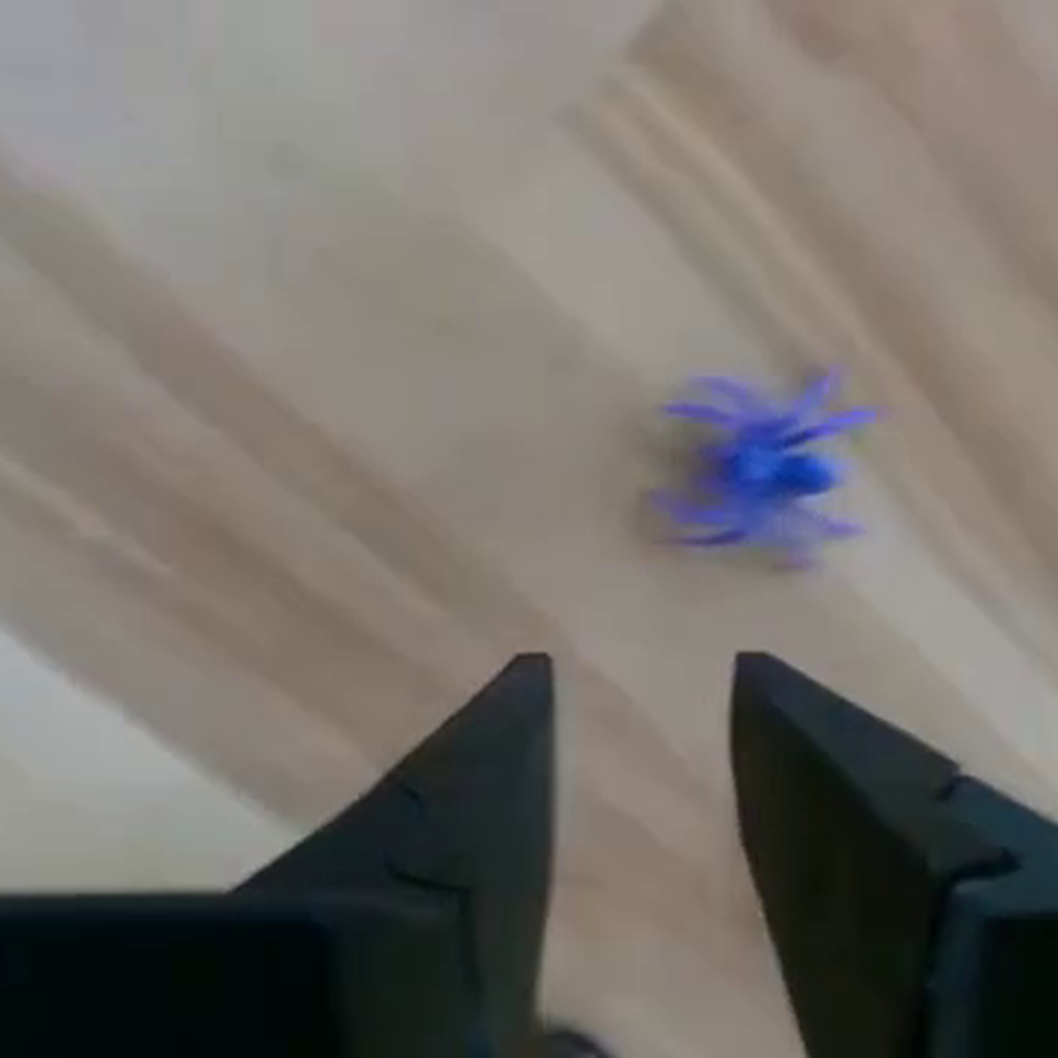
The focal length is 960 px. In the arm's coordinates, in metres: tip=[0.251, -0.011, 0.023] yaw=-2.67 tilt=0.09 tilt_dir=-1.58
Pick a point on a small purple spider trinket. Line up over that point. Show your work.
Small purple spider trinket: pixel (759, 471)
Where the gripper would land: (622, 585)
Gap right in the image ≈ 0.020 m
Gap up in the image ≈ 0.017 m
Image right, in the arm's axes = (cos(yaw), sin(yaw)) = (cos(-2.67), sin(-2.67)) = (-0.891, -0.454)
Image up, in the arm's axes = (-sin(yaw), cos(yaw)) = (0.454, -0.891)
Move = gap right × image right + gap up × image up = 0.020 × (-0.891, -0.454) + 0.017 × (0.454, -0.891) = (-0.010, -0.024) m
New position = tip + move = (0.251, -0.011) + (-0.010, -0.024) = (0.241, -0.035) m
Distance to move = √((-0.010)² + (-0.024)²) = 0.026 m
Lined up to begin with (within 0.02 m)? 0.026 ≥ 0.02, so no
